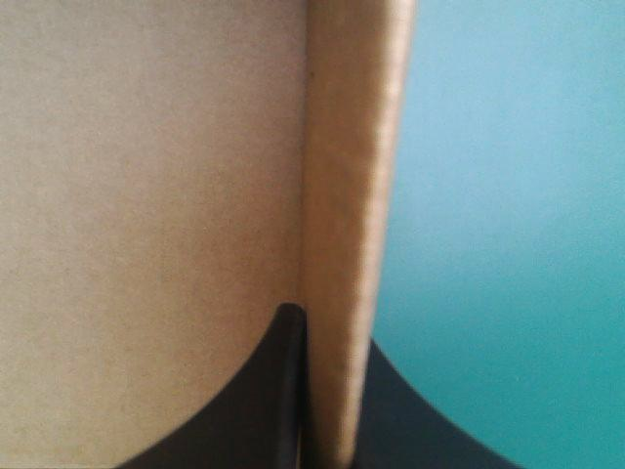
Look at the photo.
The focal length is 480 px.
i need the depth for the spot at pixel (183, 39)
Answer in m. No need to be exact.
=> The distance between the lens and the spot at pixel (183, 39) is 0.14 m.
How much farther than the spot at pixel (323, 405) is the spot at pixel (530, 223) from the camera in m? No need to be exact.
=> The depth of the spot at pixel (530, 223) exceeds that of the spot at pixel (323, 405) by 0.11 m.
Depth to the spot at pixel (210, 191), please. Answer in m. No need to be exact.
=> From the lens, the spot at pixel (210, 191) is about 0.15 m away.
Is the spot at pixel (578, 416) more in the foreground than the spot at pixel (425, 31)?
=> No
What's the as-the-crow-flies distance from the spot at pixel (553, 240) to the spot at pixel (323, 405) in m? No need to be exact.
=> The direct distance between the spot at pixel (553, 240) and the spot at pixel (323, 405) works out to 0.14 m.
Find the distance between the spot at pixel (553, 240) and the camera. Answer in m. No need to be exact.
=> From the viewpoint of this photo, the spot at pixel (553, 240) is 0.19 m away.
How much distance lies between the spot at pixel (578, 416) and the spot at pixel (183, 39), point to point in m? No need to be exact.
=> The Euclidean distance from the spot at pixel (578, 416) to the spot at pixel (183, 39) measures 0.21 m.
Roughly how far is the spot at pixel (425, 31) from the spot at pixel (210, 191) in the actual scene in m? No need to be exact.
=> The distance of the spot at pixel (425, 31) from the spot at pixel (210, 191) is about 0.09 m.
